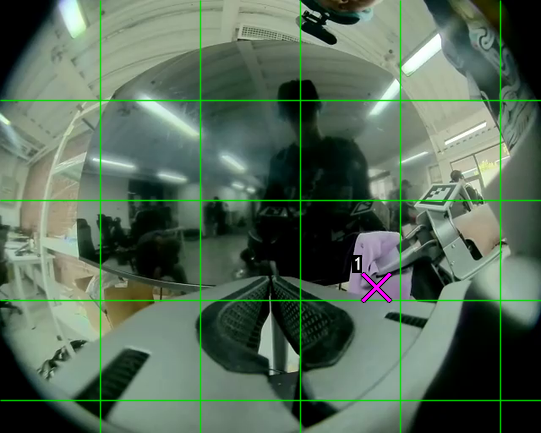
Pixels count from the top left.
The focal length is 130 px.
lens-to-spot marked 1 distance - 16.6 cm
